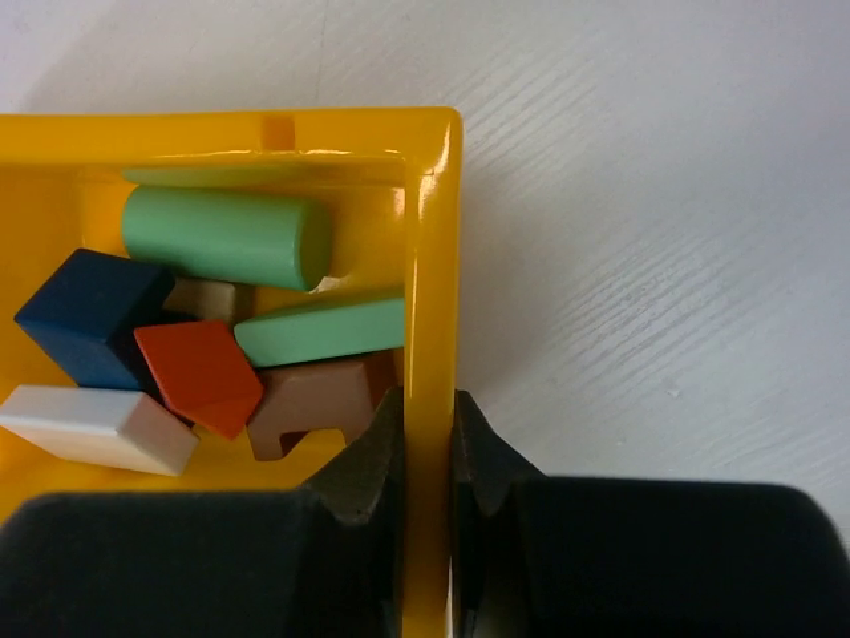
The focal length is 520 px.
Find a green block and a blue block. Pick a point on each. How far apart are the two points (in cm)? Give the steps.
Green block: at (320, 331), depth ≈ 15.1 cm
Blue block: at (84, 315), depth ≈ 14.0 cm
Gap across the image ≈ 6.2 cm
Depth gap = 15.1 - 14.0 = 1.1 cm
Straight-line distance = √(gap across the image² + depth gap²) = √(6.2² + 1.1²) = 6.3 cm
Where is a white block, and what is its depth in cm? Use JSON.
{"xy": [116, 428], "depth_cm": 14.1}
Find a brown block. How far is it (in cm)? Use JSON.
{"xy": [328, 395], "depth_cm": 15.5}
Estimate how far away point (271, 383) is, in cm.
15.7
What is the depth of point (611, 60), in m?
0.150
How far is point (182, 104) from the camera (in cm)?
17.2
